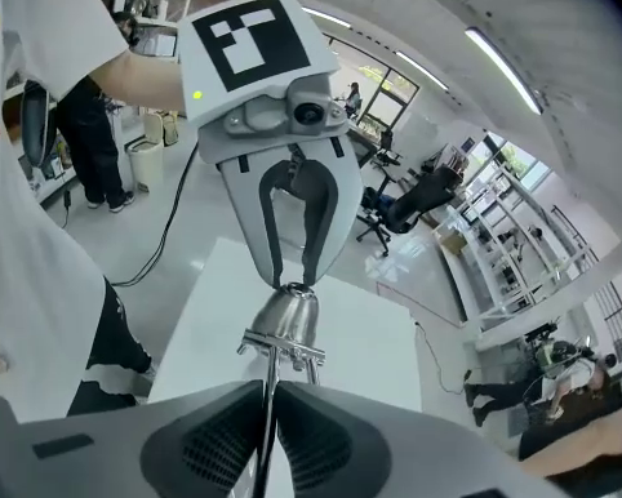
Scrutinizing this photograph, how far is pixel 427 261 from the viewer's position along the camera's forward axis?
3.014 m

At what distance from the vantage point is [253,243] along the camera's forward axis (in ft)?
0.458

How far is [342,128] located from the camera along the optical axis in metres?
0.137

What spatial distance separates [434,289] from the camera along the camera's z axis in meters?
2.603

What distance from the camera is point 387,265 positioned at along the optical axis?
2.353 meters

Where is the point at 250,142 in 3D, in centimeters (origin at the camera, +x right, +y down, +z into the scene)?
(-3.9, -7.6, 12.7)

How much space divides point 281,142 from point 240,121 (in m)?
0.031

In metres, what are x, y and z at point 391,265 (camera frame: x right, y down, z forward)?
(0.993, 0.177, 2.394)

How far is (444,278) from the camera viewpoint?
300.1cm

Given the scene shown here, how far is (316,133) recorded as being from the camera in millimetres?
132

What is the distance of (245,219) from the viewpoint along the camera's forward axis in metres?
0.137

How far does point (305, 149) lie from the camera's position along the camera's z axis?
0.447 ft

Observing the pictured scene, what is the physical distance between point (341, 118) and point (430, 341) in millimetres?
2473

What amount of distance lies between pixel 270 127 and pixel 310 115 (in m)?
0.028

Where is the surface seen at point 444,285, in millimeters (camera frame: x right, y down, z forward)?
(2110, 497, 2852)
